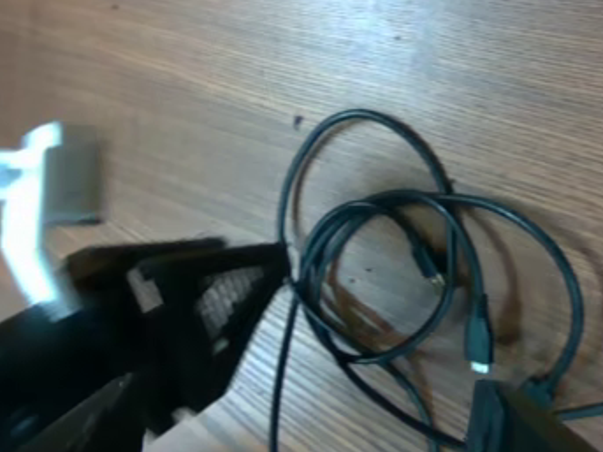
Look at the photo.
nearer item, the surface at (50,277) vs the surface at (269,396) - the surface at (50,277)
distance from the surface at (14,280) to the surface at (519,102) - 54.9 cm
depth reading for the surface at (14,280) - 62.2 cm
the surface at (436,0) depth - 31.2 cm
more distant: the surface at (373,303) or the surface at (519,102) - the surface at (373,303)
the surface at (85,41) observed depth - 49.9 cm
